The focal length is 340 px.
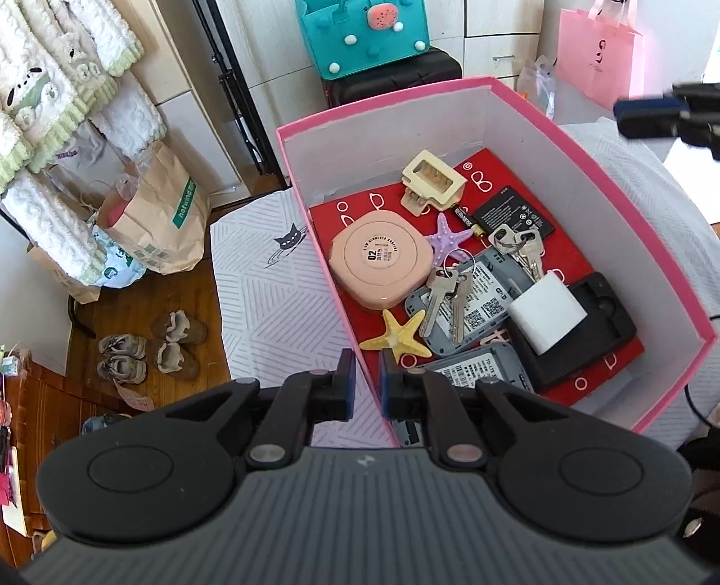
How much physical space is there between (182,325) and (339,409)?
1068 mm

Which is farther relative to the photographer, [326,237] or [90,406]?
[90,406]

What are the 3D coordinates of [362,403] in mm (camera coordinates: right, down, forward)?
(0, 91, 231)

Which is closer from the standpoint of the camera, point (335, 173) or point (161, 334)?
point (335, 173)

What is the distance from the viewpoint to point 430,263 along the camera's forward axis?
25.3cm

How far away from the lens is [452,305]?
248 mm

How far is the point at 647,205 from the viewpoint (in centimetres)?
29.4

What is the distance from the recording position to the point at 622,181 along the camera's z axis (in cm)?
31.6

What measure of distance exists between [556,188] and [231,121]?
1180 mm

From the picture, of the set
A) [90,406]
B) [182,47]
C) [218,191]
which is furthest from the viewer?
[218,191]

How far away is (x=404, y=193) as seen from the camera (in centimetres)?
31.0

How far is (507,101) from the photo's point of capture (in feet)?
0.83

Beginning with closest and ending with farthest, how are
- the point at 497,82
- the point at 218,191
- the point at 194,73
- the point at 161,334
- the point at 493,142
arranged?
the point at 497,82
the point at 493,142
the point at 194,73
the point at 161,334
the point at 218,191

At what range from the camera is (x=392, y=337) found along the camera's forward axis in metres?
0.24

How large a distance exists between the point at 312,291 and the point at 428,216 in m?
0.12

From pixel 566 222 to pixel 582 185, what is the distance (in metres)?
0.04

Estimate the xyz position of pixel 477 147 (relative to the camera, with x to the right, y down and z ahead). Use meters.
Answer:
(0.121, -0.138, 0.322)

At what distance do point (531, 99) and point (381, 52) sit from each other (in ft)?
2.26

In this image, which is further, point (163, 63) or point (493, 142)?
point (163, 63)

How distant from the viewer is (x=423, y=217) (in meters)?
0.30

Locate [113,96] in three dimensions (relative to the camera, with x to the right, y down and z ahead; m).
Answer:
(-0.632, -0.462, 0.578)

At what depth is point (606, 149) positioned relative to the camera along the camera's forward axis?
0.35m

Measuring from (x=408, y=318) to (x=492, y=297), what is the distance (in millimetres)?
67
